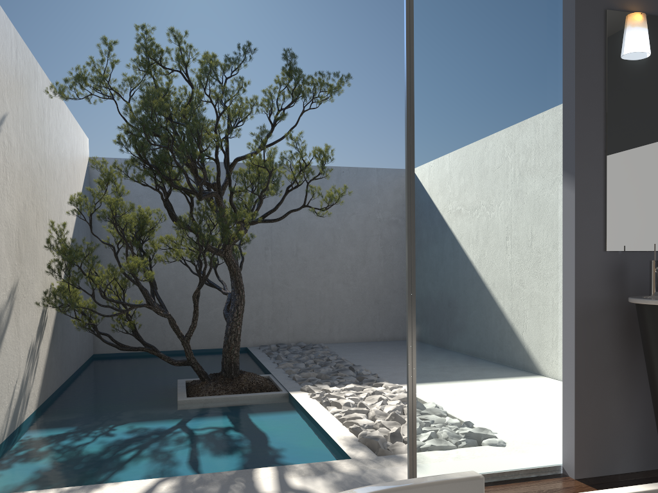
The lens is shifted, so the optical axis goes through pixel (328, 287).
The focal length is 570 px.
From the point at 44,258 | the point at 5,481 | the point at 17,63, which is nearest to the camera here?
the point at 5,481

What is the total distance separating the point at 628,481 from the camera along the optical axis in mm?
2983

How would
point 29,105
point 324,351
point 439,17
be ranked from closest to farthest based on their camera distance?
point 439,17, point 29,105, point 324,351

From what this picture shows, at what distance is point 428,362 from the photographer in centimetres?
291

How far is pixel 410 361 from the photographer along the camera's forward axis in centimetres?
287

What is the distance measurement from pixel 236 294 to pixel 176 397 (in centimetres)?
113

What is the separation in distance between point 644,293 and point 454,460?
1.38m

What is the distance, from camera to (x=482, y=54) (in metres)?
2.94

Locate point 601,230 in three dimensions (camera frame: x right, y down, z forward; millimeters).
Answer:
(1450, -306, 3021)

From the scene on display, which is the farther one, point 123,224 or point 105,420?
point 123,224

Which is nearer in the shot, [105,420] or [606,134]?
[606,134]

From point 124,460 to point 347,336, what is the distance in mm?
5602

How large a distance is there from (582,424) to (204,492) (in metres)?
2.01

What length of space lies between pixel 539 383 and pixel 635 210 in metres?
1.07

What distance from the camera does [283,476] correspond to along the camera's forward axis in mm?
3119

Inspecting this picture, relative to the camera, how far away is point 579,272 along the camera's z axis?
299 cm

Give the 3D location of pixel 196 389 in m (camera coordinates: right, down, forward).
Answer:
(-1.27, 0.97, 5.45)

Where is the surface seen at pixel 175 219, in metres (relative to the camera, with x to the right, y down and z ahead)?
(-1.38, -0.61, 5.09)

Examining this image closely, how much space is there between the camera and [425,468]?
292 cm

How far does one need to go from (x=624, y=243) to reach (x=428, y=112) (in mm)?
1272

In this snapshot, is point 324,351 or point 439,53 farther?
point 324,351

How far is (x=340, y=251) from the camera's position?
8871 mm

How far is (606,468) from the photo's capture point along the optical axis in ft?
10.1
